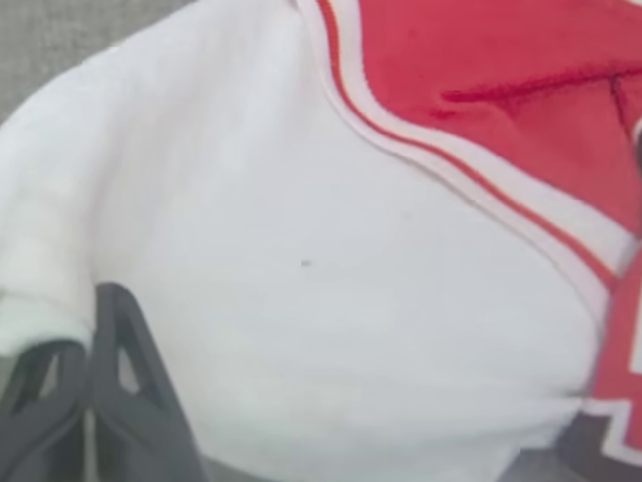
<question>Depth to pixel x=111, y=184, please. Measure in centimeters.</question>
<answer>Around 12.0 centimeters.</answer>
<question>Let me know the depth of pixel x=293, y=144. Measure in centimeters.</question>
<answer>Around 15.6 centimeters.</answer>
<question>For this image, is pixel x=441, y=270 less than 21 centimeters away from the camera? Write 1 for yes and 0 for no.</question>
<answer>1</answer>
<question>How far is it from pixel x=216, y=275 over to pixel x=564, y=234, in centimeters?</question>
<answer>Around 7.5 centimeters.</answer>
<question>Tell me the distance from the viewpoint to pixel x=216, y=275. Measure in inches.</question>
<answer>Around 5.3 inches.</answer>
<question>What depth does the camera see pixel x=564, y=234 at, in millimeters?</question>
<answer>Around 160 millimeters.</answer>
